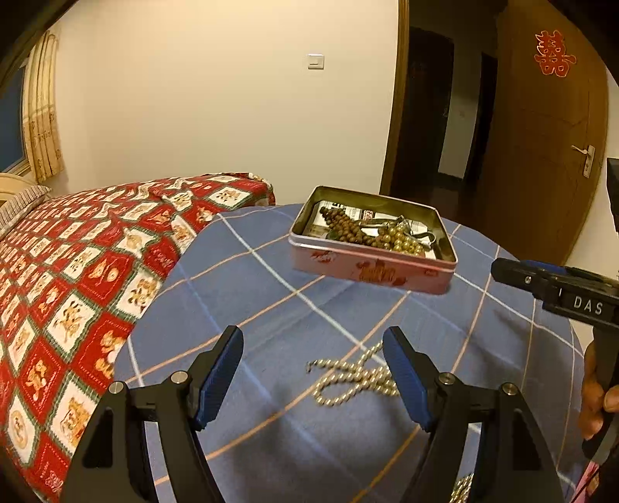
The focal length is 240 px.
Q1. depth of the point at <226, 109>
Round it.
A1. 45 inches

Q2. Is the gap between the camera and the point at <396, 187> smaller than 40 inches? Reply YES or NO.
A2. NO

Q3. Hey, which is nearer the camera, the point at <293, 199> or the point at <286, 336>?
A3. the point at <286, 336>

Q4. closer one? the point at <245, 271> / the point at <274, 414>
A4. the point at <274, 414>

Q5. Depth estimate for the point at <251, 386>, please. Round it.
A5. 7 inches

